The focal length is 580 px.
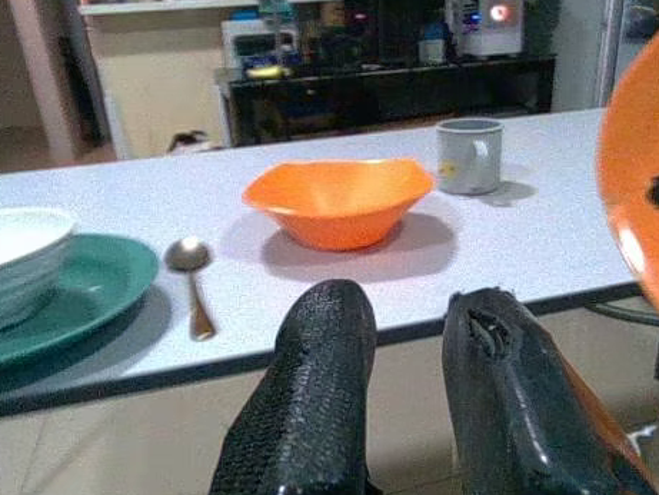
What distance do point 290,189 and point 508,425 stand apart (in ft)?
1.825

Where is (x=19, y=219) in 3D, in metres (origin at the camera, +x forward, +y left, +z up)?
(0.457, 0.236, 0.021)

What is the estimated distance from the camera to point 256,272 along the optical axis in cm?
50.4

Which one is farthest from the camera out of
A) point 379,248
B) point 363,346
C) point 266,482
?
point 379,248

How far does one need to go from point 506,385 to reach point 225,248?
511 mm

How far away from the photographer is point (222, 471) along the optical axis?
6.3 cm

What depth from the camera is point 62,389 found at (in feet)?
1.170

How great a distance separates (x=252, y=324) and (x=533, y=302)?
208 mm

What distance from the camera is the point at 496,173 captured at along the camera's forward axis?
2.173 feet

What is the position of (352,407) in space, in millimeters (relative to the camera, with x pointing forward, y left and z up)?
(67, -3, -19)

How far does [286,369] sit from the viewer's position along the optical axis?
0.239 feet

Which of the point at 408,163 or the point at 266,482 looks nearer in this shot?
the point at 266,482

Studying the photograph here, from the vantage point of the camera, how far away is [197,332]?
1.358 feet

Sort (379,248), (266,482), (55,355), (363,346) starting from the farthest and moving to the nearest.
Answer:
1. (379,248)
2. (55,355)
3. (363,346)
4. (266,482)

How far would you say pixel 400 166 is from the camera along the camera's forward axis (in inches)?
24.09

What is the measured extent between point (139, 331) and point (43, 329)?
63 millimetres

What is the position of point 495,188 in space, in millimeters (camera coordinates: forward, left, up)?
(671, -194, 68)

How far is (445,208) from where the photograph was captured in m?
0.635

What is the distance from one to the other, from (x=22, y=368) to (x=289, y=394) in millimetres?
364

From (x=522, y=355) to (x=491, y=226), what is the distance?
52.1 cm

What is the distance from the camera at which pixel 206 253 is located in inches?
20.55

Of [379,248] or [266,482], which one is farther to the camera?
[379,248]

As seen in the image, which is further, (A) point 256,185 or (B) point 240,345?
(A) point 256,185
